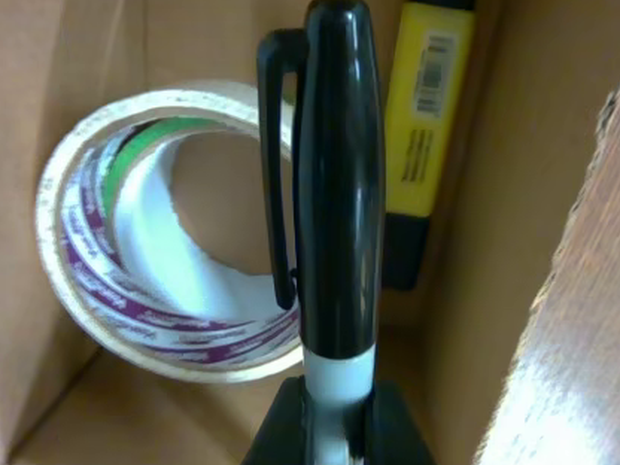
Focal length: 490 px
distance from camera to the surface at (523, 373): 23.1 centimeters
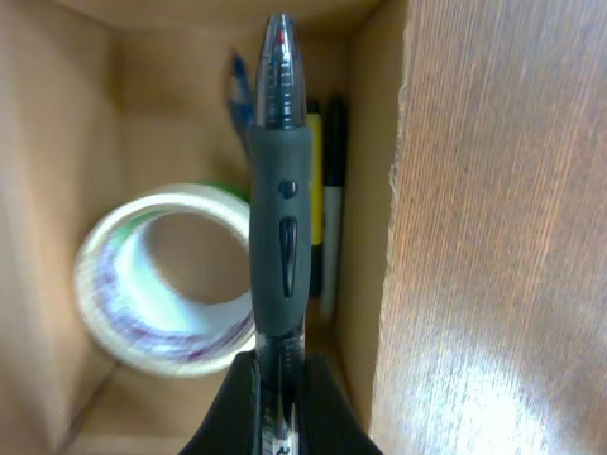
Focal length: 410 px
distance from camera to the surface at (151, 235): 24.9 centimeters
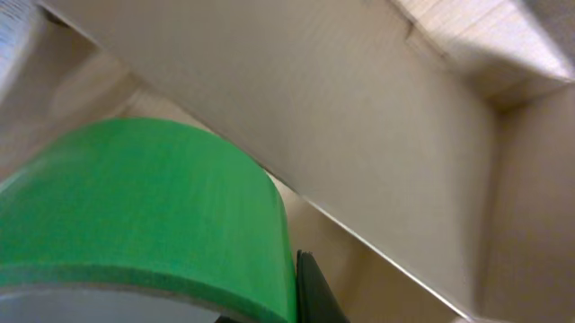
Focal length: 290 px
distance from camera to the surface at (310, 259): 8.6 centimeters
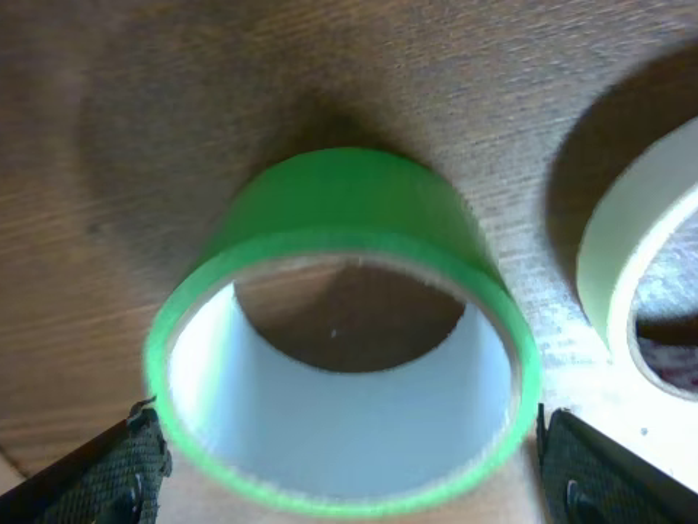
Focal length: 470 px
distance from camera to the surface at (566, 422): 8.5 centimeters
